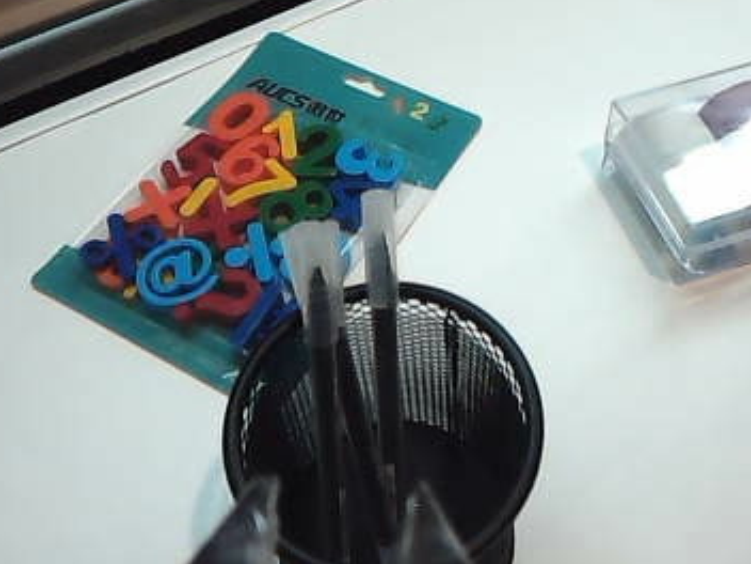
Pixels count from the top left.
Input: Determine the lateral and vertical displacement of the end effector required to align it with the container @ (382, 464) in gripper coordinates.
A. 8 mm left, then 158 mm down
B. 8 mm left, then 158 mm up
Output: A
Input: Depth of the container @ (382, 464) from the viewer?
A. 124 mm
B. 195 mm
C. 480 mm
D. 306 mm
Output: D
